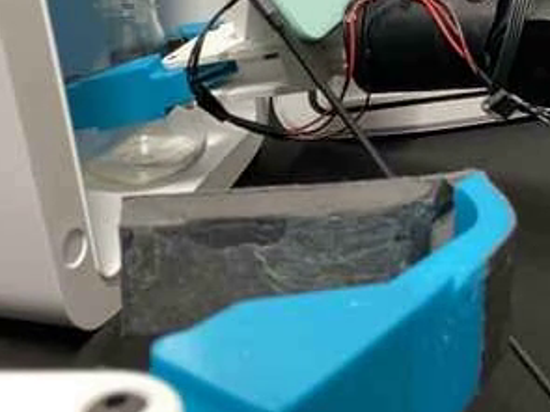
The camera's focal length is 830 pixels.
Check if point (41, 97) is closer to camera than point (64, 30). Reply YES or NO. YES
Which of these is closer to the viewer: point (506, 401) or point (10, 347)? Point (506, 401) is nearer the lens.
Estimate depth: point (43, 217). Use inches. 15.7 inches from the camera.
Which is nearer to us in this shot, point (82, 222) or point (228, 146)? The closer one is point (82, 222).
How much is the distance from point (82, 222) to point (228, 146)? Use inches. Roughly 6.7 inches.
